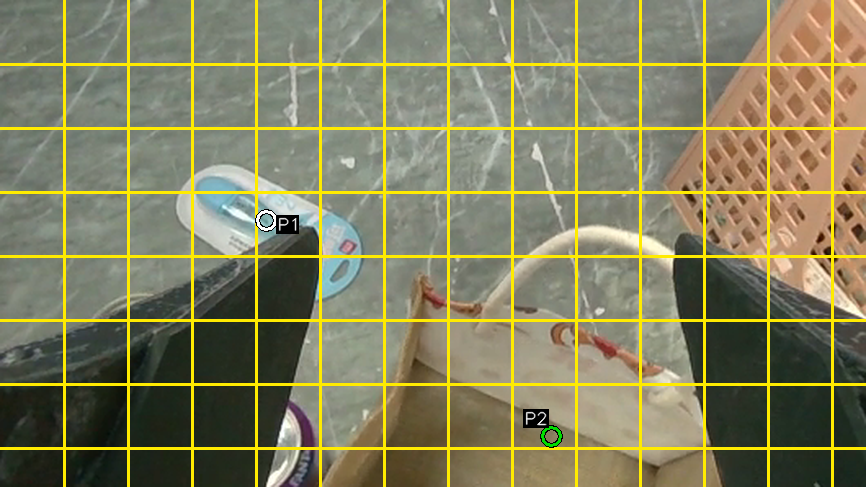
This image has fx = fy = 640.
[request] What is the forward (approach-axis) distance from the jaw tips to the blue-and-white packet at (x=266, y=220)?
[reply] Approximately 223 millimeters
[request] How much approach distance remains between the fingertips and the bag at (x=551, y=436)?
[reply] Approximately 68 millimeters
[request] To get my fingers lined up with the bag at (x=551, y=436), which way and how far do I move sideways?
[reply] Right 35 millimeters
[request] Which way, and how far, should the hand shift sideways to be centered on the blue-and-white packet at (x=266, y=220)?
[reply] Left 201 millimeters
